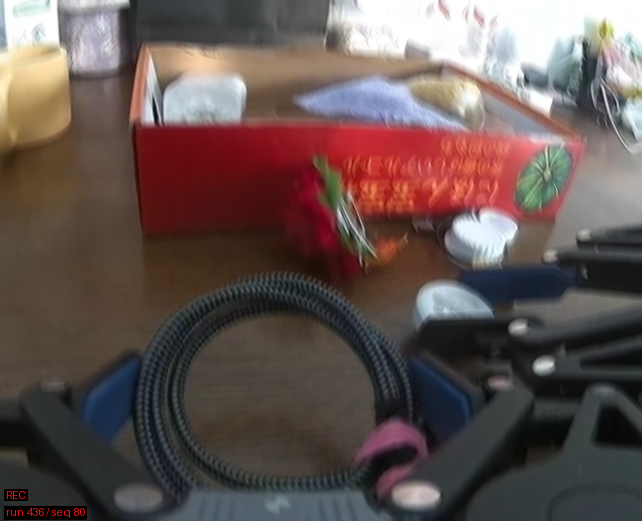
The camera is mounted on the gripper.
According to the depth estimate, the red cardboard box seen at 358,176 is 0.279 meters from the camera.
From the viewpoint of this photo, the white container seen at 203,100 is 0.359 meters away.
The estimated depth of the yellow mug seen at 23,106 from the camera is 0.323 meters.
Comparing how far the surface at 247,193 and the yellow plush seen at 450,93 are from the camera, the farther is the yellow plush seen at 450,93.
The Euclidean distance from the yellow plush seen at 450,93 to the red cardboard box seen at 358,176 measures 0.179 meters.
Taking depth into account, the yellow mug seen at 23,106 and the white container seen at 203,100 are 0.157 meters apart.
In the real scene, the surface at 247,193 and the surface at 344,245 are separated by 0.067 meters, point to point.
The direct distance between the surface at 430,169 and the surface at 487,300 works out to 0.101 meters.
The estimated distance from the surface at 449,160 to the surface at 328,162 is 0.088 meters.
